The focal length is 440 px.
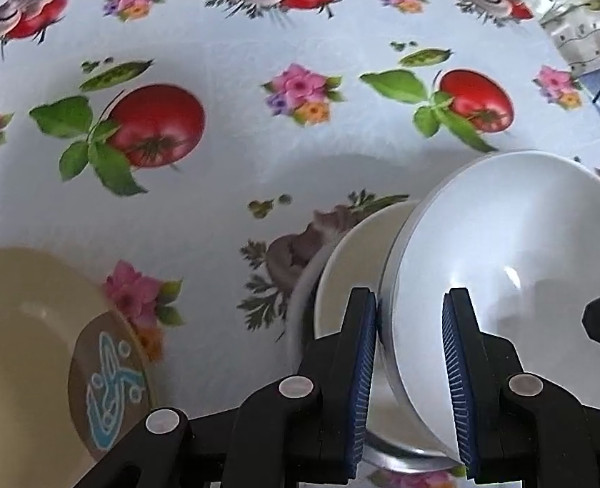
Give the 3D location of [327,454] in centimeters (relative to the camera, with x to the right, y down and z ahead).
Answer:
(0.3, 3.8, 7.3)

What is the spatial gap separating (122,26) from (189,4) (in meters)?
0.059

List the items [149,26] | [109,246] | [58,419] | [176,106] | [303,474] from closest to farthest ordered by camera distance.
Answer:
[303,474] → [58,419] → [109,246] → [176,106] → [149,26]

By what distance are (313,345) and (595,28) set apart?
64.2cm

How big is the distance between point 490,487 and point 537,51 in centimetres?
38.9

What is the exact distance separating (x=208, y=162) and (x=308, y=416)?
209 millimetres

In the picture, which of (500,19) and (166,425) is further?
(500,19)

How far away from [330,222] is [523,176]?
0.423 feet

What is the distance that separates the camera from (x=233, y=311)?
9.19 inches

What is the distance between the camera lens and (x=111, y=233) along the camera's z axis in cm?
23.9

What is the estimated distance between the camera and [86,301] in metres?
0.193

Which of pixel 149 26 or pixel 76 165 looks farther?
pixel 149 26

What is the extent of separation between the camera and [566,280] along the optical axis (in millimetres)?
162

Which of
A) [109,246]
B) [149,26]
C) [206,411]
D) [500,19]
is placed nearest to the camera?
[206,411]

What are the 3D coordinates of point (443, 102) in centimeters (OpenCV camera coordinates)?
(10.8, -10.8, 31.1)

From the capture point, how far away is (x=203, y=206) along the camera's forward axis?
9.98 inches

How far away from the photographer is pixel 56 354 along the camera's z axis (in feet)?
0.621

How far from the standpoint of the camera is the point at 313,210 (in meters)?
0.262

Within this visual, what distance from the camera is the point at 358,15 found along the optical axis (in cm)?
33.8

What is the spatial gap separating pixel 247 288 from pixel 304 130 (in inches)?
4.41

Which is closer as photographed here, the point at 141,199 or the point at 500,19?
the point at 141,199

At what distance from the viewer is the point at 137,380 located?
182mm

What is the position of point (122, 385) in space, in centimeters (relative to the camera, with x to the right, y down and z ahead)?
(-8.3, 6.4, 18.1)
